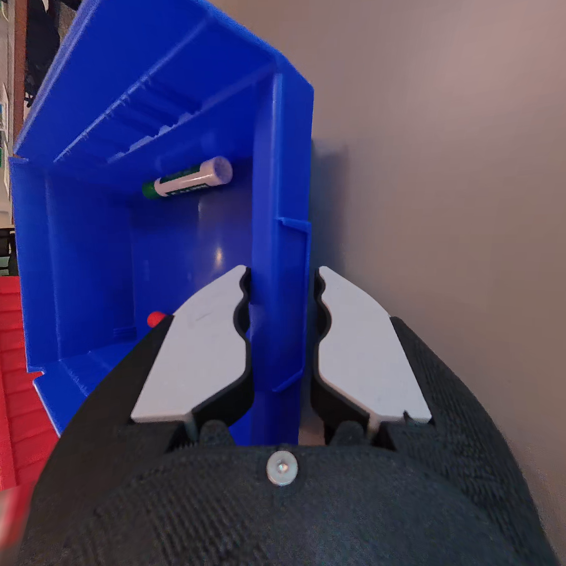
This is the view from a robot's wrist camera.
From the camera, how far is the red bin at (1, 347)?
14.6 in
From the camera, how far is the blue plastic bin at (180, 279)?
10.0 in
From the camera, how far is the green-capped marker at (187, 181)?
7.7 in
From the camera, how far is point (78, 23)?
4.2 in
